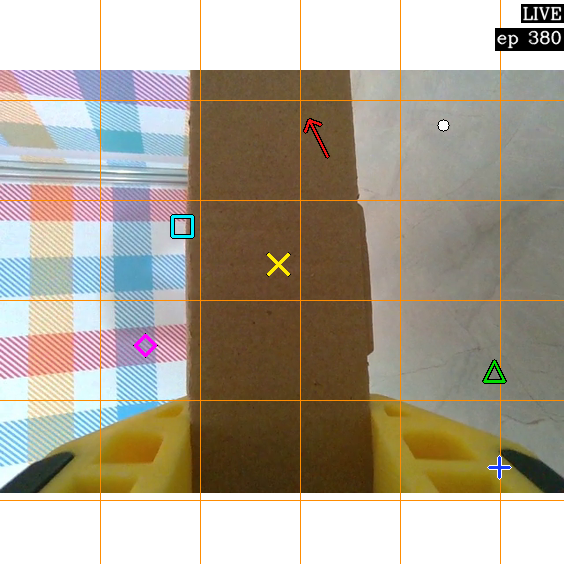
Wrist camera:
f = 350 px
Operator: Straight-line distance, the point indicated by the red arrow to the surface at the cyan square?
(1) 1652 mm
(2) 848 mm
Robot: 2
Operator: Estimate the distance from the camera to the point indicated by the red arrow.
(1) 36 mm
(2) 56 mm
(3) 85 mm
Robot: 3
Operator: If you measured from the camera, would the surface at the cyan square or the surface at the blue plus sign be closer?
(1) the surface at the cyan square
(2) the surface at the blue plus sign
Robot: 2
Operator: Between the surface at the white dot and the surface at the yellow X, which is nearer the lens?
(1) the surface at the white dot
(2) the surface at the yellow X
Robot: 2
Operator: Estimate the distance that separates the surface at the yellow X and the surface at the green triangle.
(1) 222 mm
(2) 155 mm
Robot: 1
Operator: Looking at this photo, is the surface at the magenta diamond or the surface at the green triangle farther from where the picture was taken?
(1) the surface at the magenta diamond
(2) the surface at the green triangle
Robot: 1
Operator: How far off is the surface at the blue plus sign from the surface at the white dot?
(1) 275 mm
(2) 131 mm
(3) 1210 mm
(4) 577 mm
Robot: 1
